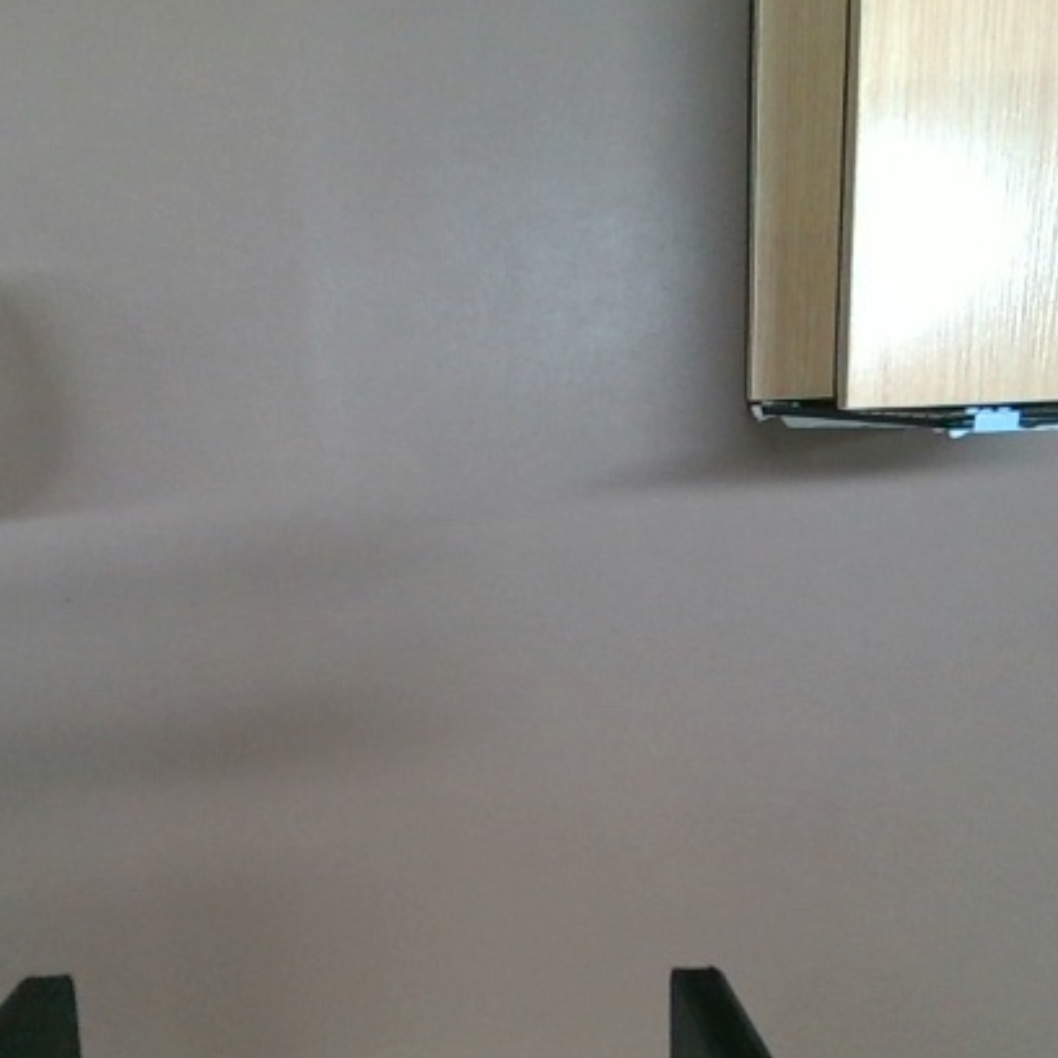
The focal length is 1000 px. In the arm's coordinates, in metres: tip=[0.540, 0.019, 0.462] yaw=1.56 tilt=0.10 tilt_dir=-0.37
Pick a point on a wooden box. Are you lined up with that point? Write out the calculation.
Wooden box: at (1010, 203)
Where the gripper would land: (459, 540)
Gap right in the picture ~ 0.241 m
Gap up in the picture ~ 0.162 m
Picture right, in the arm's axes = (cos(yaw), sin(yaw)) = (cos(1.56), sin(1.56)) = (0.011, 1.000)
Picture up, in the arm's axes = (-sin(yaw), cos(yaw)) = (-1.000, 0.011)
Move = gap right * picture right + gap up * picture up = 0.241 * (0.011, 1.000) + 0.162 * (-1.000, 0.011) = (-0.159, 0.243) m
Target = tip + move = (0.540, 0.019) + (-0.159, 0.243) = (0.381, 0.262) m
Distance to move = sqrt((-0.159)**2 + 0.243**2) = 0.290 m
Lined up (within 0.02 m)? 0.290 >= 0.02, so no
